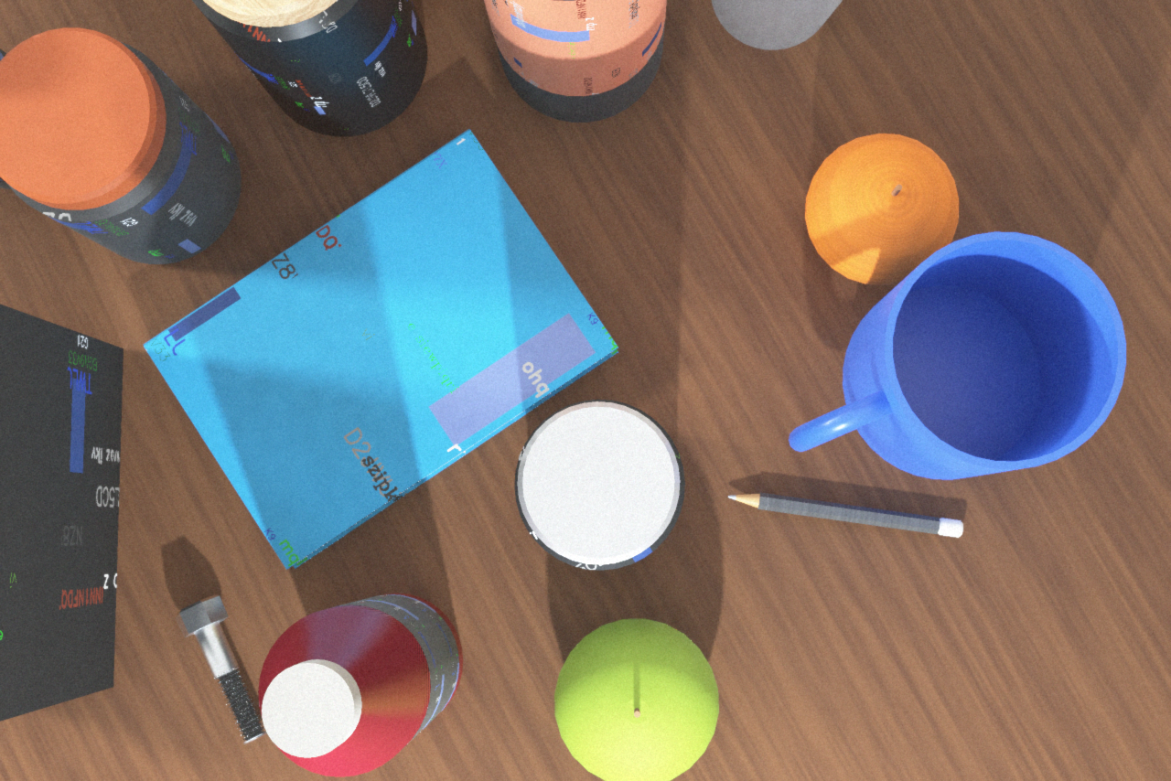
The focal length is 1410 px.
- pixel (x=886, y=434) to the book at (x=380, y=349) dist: 22.2 cm
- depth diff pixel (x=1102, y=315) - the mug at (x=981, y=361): -9.2 cm
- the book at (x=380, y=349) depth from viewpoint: 62.5 cm
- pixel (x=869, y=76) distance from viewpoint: 64.8 cm
